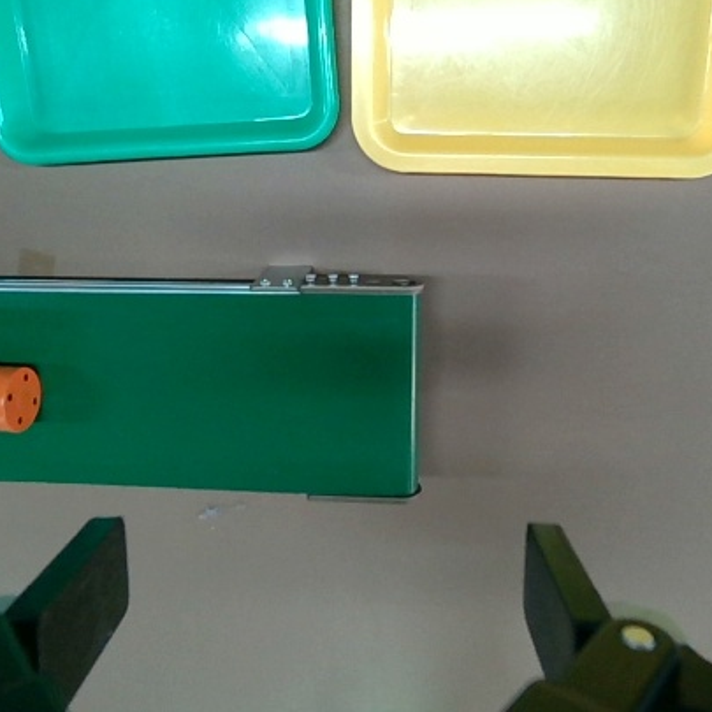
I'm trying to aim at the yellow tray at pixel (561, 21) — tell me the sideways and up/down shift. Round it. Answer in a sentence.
The sideways and vertical offset from the gripper's axis to the yellow tray is 14 cm to the right and 21 cm up.
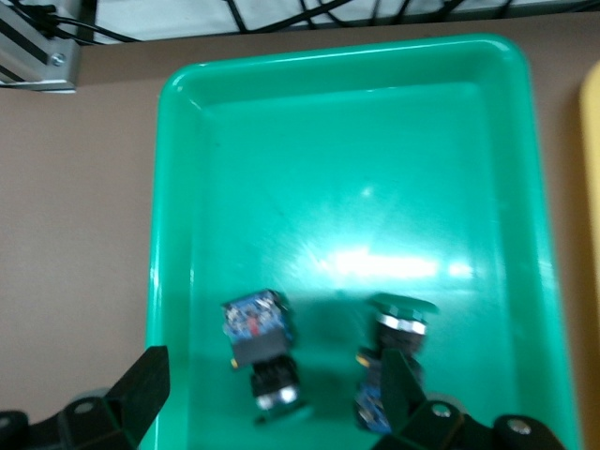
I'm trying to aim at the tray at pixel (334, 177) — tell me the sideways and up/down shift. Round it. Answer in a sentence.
The sideways and vertical offset from the gripper's axis to the tray at pixel (334, 177) is 3 cm to the right and 8 cm up.
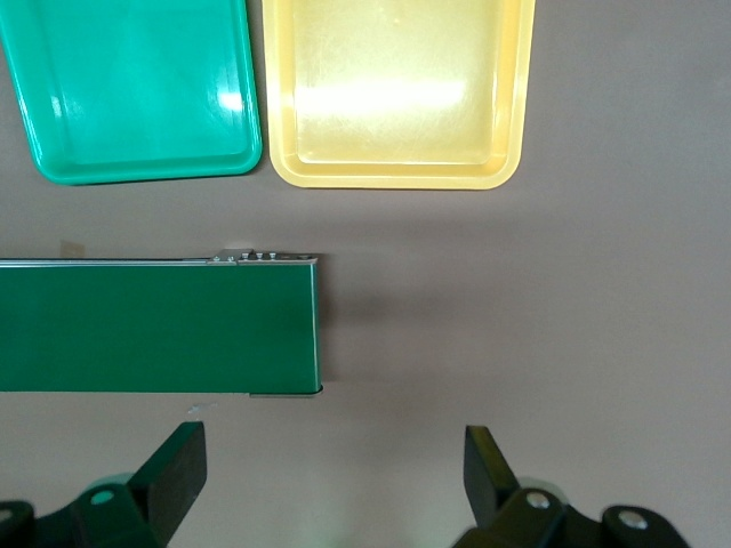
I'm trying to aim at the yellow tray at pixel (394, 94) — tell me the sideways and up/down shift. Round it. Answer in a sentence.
The sideways and vertical offset from the gripper's axis to the yellow tray is 4 cm to the right and 22 cm up.
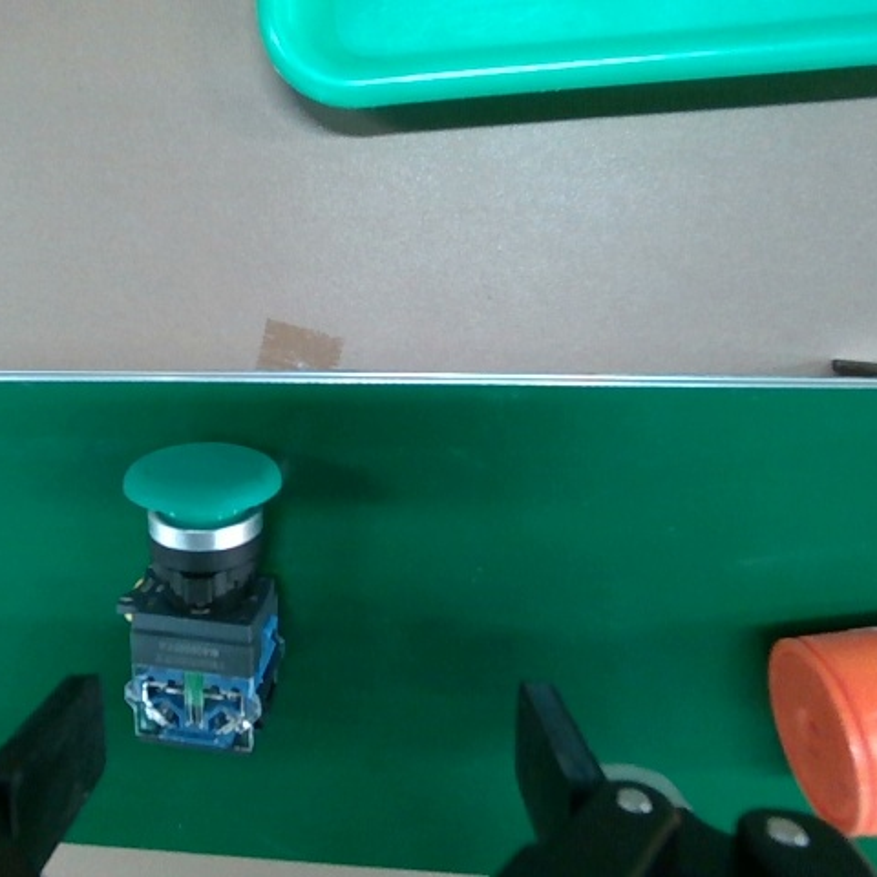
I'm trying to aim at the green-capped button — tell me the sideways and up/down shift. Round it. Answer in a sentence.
The sideways and vertical offset from the gripper's axis to the green-capped button is 3 cm to the left and 5 cm up.
